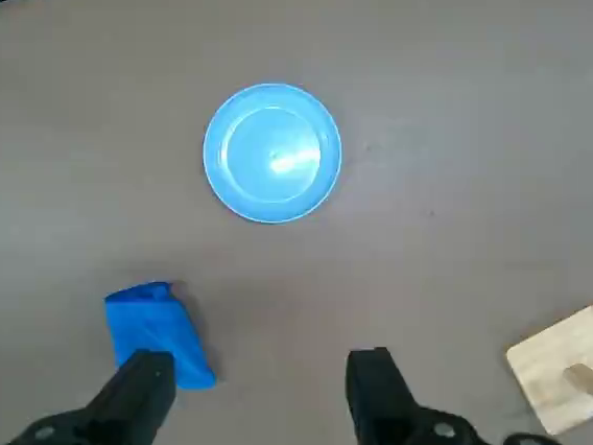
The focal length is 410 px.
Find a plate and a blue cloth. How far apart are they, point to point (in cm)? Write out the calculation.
Plate: at (273, 142), depth ≈ 59.1 cm
Blue cloth: at (147, 319), depth ≈ 58.8 cm
Difference across the image ≈ 31.6 cm
Depth difference = 59.1 − 58.8 = 0.3 cm
Straight-line distance = √(difference across the image² + depth difference²) = √(31.6² + 0.3²) = 31.6 cm
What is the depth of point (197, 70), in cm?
58.9
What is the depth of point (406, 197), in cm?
60.3
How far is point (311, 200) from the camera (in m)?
0.588
